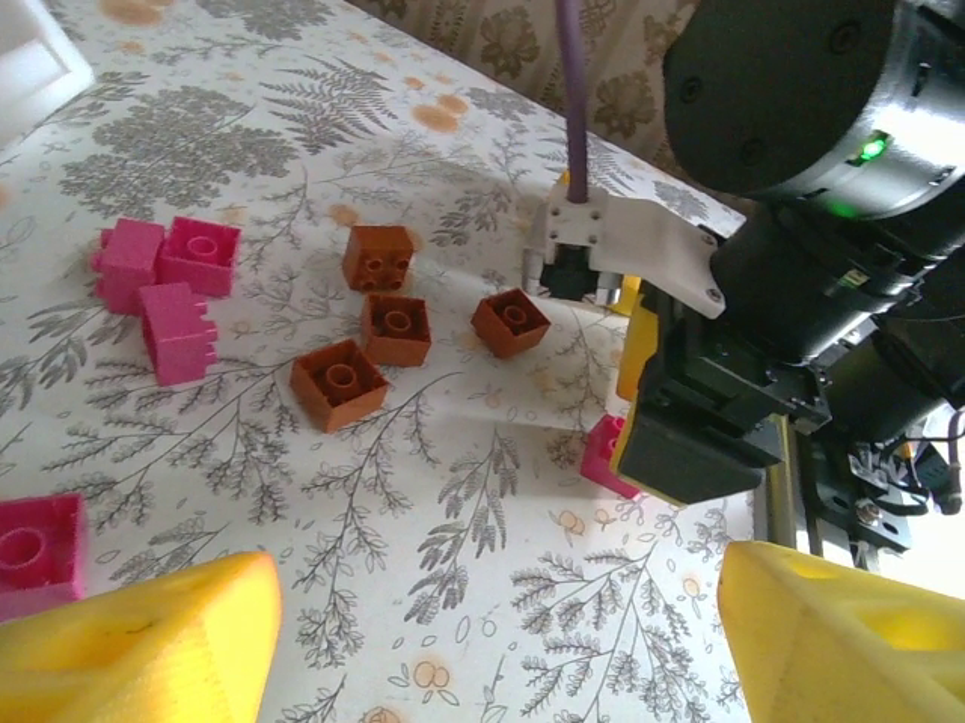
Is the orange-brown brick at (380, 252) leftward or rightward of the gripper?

Left

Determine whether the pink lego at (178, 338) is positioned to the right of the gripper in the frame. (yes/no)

No

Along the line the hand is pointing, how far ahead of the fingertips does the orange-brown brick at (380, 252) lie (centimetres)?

24.4 centimetres

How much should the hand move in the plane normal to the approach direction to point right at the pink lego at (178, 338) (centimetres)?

Left 12.8 centimetres; down 2.3 centimetres

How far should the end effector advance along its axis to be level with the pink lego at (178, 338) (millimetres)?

148 millimetres

